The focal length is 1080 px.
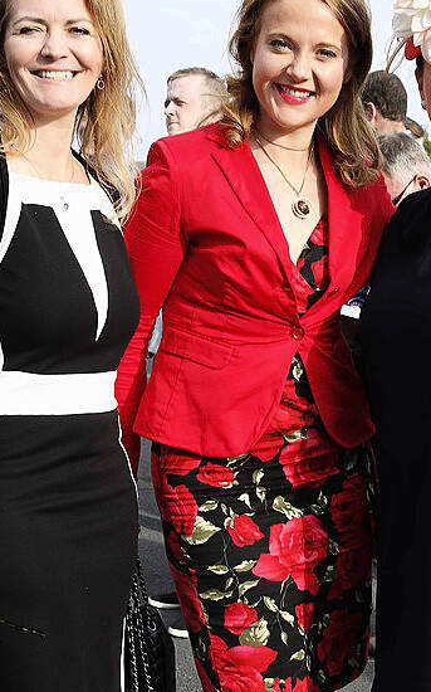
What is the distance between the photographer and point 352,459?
7.61 ft

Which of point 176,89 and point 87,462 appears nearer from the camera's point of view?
point 87,462

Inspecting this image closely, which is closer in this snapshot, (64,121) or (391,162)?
(64,121)

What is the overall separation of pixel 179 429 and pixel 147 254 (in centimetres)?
36

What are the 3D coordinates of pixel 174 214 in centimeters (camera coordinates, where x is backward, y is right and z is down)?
(-222, -8, -26)

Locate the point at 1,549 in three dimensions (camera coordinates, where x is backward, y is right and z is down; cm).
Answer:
(-185, -37, 35)

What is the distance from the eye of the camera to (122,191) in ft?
7.07

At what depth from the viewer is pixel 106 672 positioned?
203 centimetres

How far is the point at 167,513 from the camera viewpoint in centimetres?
225

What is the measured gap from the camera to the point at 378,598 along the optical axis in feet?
7.10

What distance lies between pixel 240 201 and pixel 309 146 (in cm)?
26

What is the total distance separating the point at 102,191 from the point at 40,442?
504 mm

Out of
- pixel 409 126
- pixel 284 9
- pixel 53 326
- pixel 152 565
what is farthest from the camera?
pixel 152 565

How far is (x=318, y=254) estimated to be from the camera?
228 cm

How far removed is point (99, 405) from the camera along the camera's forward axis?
2.00 metres

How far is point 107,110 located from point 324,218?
50 cm

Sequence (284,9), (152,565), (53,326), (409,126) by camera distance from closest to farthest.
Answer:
(53,326)
(284,9)
(409,126)
(152,565)

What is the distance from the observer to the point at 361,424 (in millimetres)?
2305

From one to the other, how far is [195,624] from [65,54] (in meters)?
1.16

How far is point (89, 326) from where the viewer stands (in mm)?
1925

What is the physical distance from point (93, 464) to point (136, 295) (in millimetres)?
332

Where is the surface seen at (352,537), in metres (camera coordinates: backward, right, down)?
(-2.30, 0.29, 0.41)

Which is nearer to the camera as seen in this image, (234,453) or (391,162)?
(234,453)
